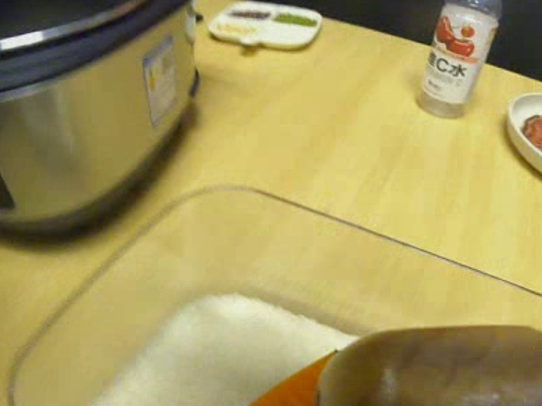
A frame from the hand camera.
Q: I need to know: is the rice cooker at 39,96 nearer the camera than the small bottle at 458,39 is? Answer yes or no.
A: yes
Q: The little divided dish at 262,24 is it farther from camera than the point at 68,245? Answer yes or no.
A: yes
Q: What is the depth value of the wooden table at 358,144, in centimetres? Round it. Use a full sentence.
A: The camera sees the wooden table at 358,144 at a depth of 44 centimetres.
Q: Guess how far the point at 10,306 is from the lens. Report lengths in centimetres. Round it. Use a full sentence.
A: From the viewpoint of this photo, the point at 10,306 is 28 centimetres away.
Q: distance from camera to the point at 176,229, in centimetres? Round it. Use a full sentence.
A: In this image, the depth of the point at 176,229 is roughly 34 centimetres.
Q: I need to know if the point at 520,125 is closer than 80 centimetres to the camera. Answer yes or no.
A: yes
